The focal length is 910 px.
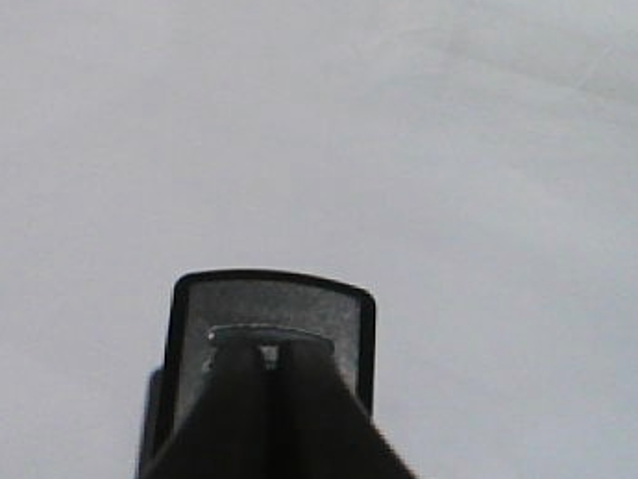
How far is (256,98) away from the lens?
0.247 metres

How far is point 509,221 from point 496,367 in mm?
38

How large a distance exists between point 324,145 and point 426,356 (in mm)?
62

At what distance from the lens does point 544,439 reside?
0.208m

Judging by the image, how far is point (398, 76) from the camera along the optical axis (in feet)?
0.822

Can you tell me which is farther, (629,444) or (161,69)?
(161,69)

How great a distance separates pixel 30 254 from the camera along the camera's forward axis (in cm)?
22.3

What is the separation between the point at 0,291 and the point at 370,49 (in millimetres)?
119

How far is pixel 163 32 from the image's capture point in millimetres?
257

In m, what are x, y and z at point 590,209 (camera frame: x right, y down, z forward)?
(0.068, -0.008, 0.234)

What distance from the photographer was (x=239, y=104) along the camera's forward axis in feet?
0.807

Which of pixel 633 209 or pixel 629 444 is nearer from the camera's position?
pixel 629 444

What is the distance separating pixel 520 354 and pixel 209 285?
0.331ft

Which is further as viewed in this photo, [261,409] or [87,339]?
[87,339]

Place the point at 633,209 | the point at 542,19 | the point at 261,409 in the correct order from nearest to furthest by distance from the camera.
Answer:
1. the point at 261,409
2. the point at 633,209
3. the point at 542,19

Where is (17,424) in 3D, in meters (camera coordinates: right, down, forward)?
(-0.068, 0.042, 0.205)

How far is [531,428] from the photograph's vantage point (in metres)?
0.209

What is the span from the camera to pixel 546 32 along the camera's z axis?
0.260 metres

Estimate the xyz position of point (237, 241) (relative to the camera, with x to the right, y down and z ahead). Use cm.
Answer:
(-2.0, 0.1, 22.7)

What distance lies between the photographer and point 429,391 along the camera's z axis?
0.695 ft

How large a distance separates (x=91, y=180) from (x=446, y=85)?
99 millimetres

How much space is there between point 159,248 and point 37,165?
4.1 cm

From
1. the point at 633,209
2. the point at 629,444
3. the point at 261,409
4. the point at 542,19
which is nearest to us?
the point at 261,409
